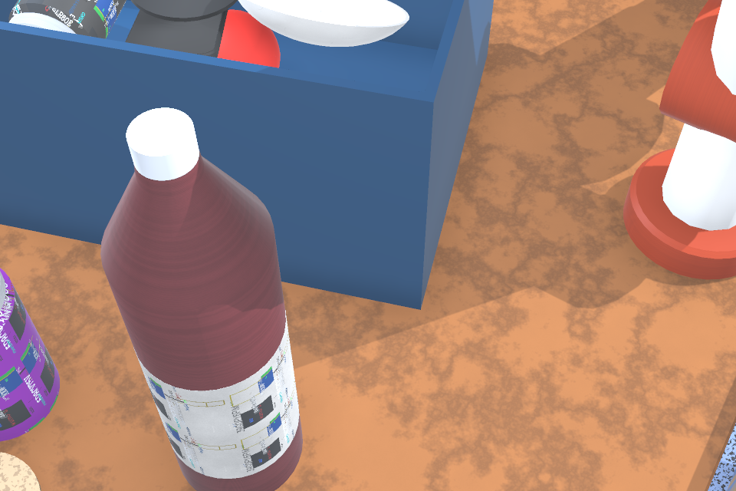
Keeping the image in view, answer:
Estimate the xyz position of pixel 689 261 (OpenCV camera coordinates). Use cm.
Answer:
(24.8, 1.3, 73.8)

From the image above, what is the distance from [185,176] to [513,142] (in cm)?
46.8

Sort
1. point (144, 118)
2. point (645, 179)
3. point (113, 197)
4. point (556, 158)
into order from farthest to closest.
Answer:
point (556, 158)
point (645, 179)
point (113, 197)
point (144, 118)

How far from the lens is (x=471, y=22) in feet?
2.286

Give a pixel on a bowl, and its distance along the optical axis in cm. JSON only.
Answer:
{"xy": [330, 13], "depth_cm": 85.2}

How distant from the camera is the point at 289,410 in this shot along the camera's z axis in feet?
1.971

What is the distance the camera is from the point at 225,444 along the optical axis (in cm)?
57.6

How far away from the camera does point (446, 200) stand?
2.562 feet

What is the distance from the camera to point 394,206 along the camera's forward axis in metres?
0.650

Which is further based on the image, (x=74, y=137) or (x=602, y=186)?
(x=602, y=186)

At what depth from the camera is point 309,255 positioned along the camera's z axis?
72.0cm

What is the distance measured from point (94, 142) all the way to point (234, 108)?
4.97 inches

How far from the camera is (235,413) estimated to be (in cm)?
54.9

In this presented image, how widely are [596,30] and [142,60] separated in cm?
50.5

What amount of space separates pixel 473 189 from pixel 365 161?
0.700ft

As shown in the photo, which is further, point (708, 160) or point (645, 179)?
point (645, 179)

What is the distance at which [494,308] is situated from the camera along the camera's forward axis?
0.740 meters

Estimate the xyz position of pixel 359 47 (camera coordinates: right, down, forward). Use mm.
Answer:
(-8, -189, 920)
